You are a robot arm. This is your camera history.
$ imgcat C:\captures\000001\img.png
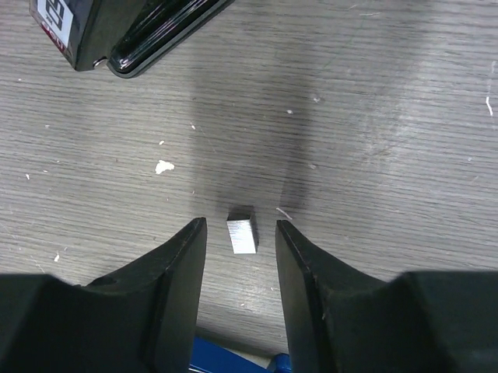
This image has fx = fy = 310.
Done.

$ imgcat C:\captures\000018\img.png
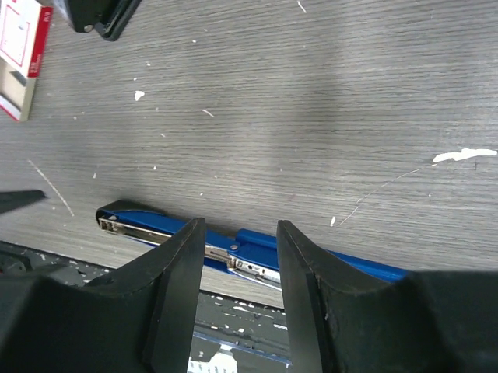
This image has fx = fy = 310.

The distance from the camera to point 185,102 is 23.7 cm.
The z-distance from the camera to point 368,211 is 21.5 cm.
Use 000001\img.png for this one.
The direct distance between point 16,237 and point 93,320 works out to 19.1 cm.
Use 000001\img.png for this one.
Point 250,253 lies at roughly 16.2 cm from the camera.
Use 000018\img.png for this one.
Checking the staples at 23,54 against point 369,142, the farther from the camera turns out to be the staples at 23,54.
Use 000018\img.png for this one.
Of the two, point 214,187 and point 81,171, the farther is point 81,171.
